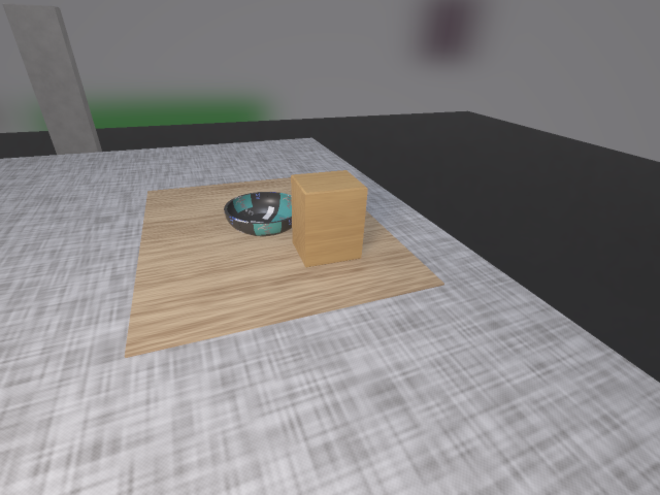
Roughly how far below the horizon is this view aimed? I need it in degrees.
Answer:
31 degrees
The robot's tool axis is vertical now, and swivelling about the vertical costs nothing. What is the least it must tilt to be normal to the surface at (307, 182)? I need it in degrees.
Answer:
0 degrees
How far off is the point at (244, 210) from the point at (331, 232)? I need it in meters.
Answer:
0.158 metres
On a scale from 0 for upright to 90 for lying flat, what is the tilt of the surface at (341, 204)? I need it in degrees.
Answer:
0 degrees
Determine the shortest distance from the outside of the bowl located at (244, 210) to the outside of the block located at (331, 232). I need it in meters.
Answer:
0.009 metres
